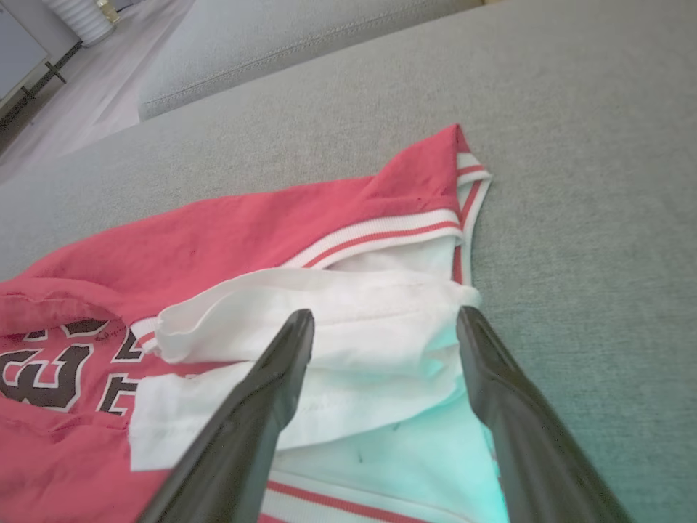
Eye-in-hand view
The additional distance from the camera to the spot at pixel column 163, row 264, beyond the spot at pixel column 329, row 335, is 7 cm.
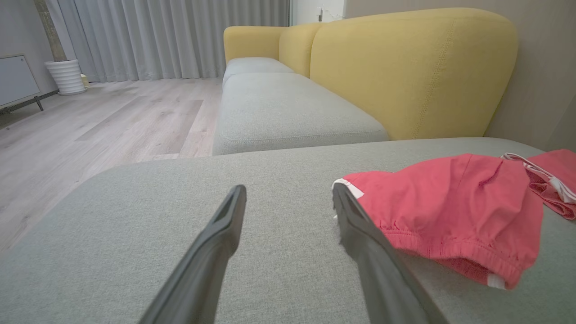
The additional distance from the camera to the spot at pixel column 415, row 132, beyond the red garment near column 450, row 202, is 47 cm.
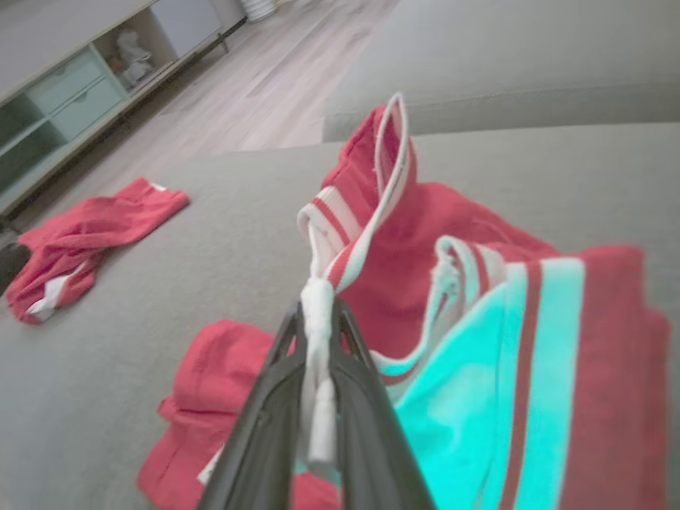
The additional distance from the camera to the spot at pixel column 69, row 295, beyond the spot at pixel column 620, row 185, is 12 cm.
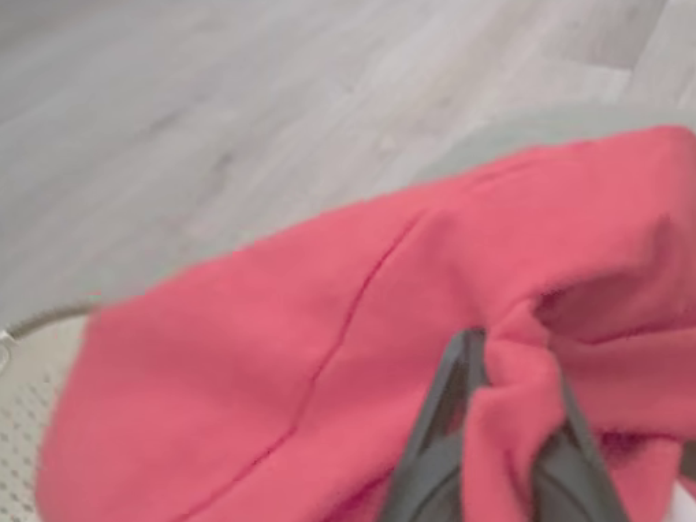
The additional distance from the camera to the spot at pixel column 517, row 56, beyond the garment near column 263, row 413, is 103 cm.
